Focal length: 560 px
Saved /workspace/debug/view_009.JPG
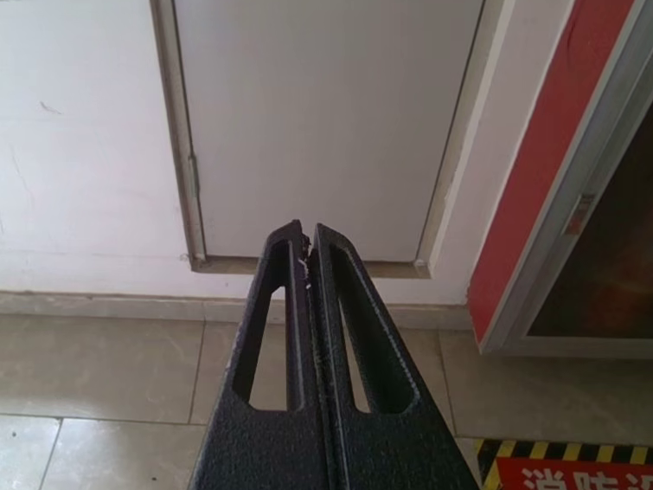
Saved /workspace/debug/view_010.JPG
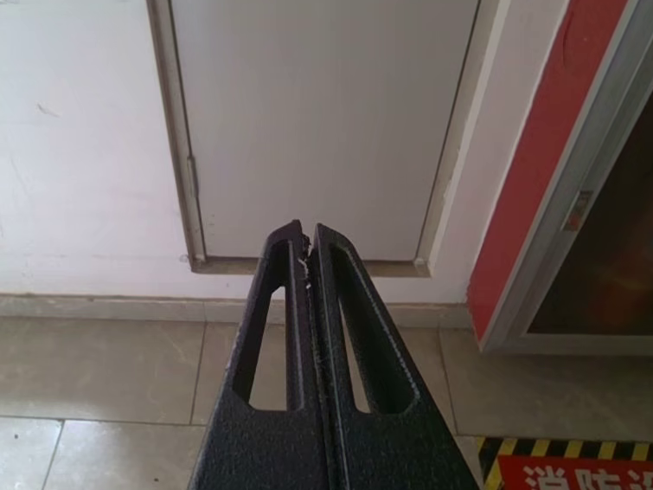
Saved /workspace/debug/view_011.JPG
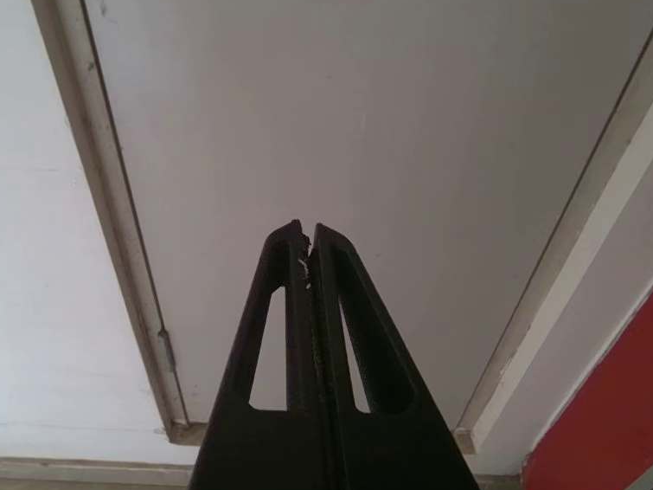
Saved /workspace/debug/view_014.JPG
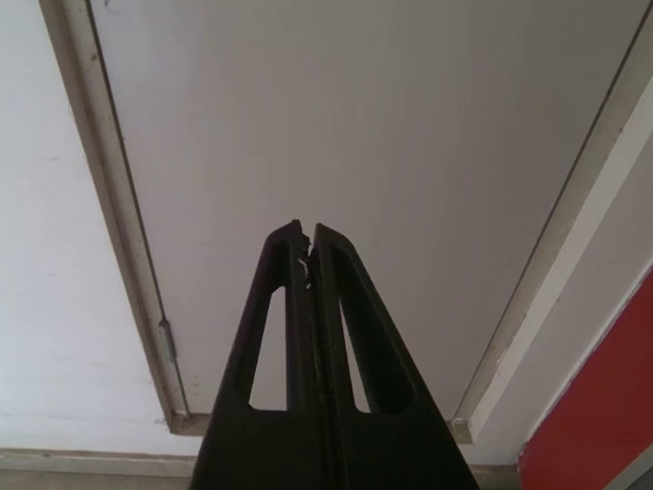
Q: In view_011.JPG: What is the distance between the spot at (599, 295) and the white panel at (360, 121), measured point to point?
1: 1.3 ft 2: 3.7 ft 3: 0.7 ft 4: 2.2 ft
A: 1
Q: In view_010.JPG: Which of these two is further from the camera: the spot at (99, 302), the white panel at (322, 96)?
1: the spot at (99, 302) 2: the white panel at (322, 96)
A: 1
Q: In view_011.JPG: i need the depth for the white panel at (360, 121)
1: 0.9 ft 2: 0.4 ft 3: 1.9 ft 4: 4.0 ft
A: 3
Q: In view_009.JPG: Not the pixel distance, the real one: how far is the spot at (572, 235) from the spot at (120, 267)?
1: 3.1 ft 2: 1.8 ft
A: 1
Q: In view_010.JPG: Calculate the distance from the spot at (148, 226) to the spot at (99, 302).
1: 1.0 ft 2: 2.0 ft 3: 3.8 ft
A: 1
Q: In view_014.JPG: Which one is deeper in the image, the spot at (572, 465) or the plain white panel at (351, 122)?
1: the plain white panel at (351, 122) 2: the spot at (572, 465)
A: 2
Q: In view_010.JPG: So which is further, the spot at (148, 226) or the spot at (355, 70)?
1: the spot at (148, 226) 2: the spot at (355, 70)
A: 1
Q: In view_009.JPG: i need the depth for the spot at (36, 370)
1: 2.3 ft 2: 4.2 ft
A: 2
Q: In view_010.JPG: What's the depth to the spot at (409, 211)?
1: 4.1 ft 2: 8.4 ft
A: 1
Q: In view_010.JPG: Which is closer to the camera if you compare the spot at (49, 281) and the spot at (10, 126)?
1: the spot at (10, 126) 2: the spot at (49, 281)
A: 1
